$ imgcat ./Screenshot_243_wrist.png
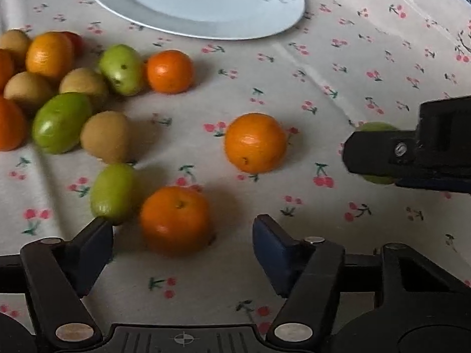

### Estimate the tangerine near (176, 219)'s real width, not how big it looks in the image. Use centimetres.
approx. 3.1cm

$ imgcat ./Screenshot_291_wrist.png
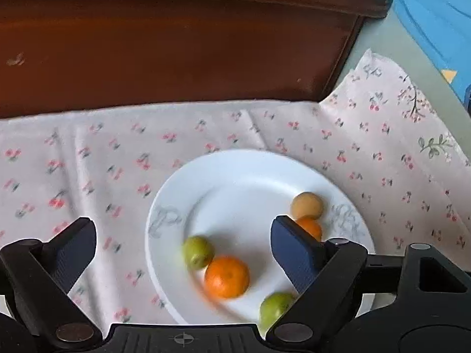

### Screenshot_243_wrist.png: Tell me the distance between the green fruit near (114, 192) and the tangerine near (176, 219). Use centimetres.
approx. 3.1cm

